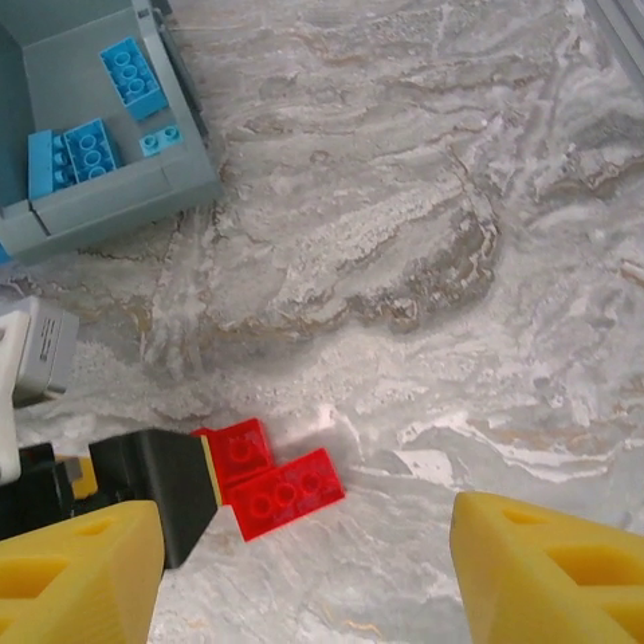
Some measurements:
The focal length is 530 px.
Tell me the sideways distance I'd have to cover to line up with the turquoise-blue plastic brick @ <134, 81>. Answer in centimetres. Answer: 13.0cm to the left
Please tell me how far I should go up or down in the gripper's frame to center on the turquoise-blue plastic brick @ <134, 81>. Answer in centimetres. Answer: 6.9cm up
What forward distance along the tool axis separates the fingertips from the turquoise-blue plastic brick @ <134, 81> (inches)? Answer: 15.1in
